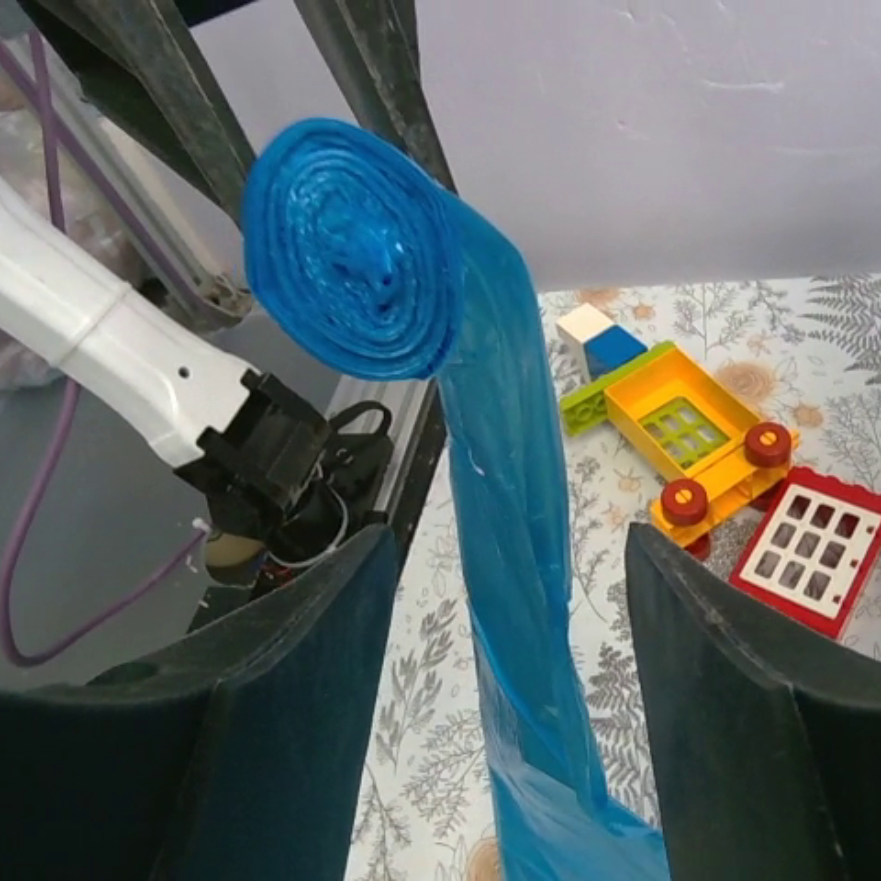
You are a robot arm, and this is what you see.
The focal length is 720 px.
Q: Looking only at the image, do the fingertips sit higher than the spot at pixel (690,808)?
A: Yes
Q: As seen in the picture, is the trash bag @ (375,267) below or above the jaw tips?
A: Above
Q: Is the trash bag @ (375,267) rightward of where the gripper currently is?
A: No
